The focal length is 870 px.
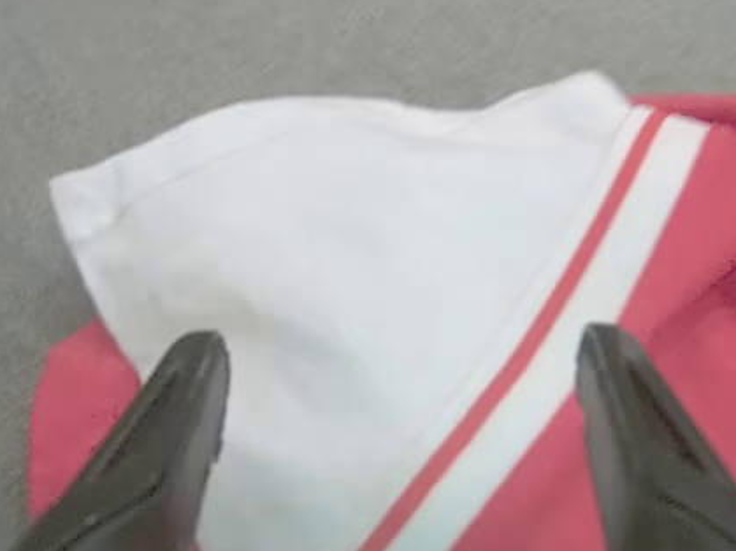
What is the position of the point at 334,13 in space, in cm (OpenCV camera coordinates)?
(-1.1, -8.7, 28.8)

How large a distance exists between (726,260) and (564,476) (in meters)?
0.060

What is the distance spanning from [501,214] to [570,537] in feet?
0.229

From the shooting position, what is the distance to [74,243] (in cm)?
20.3

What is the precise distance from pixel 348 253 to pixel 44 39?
6.10 inches

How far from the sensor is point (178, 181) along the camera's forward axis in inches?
8.00

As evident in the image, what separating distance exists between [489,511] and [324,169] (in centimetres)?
8.9

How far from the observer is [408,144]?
0.665 ft

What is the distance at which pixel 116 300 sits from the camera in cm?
19.6

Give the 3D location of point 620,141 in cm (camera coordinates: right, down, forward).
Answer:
(5.7, -3.0, 19.4)

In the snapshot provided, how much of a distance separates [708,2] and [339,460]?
9.31 inches

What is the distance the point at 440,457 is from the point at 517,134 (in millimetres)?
86

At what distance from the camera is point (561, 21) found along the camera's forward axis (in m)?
0.290

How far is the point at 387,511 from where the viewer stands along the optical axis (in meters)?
0.148

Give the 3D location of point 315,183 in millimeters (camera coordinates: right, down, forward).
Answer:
(-12, -21, 197)

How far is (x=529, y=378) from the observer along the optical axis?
6.12 inches

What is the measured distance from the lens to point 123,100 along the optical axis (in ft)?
0.857

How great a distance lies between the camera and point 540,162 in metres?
0.192
